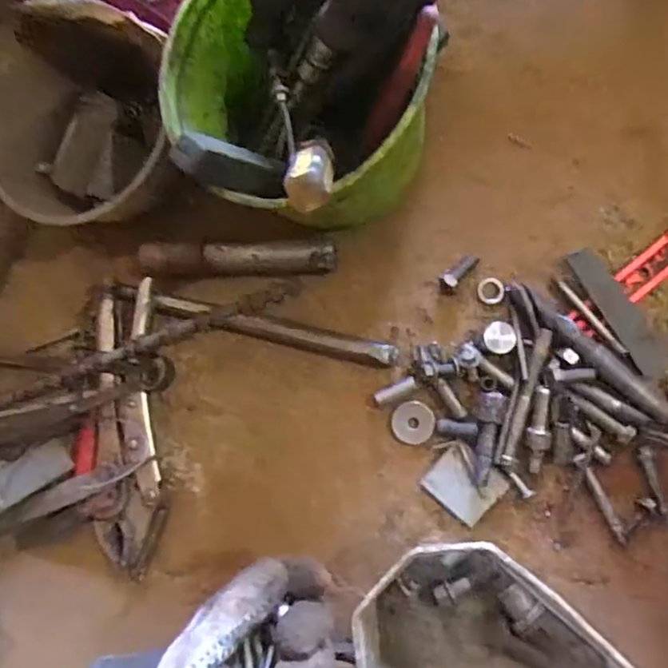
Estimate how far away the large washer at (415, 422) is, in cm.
45.0
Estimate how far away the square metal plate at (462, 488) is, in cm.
44.2
